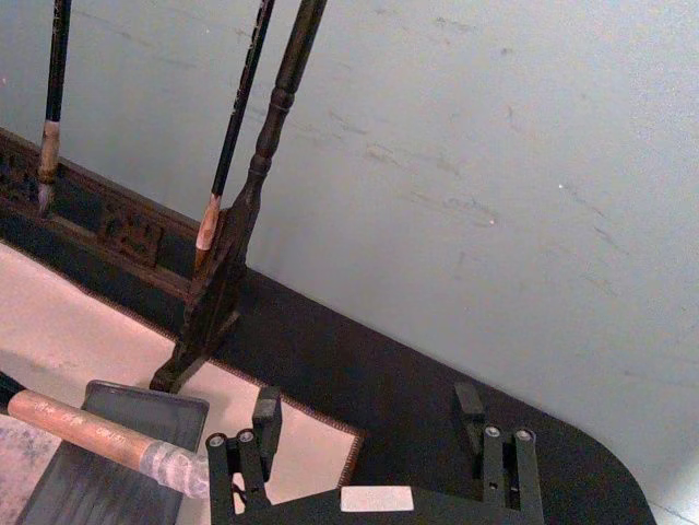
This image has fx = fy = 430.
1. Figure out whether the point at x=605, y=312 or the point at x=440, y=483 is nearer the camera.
The point at x=440, y=483.
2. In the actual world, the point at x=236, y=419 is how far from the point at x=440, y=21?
About 34.9 cm.
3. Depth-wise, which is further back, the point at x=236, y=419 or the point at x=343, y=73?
The point at x=343, y=73.
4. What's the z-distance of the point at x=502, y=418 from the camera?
About 39.9 cm.
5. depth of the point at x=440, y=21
About 35.4 cm.
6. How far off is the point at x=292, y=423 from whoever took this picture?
About 30.7 cm.
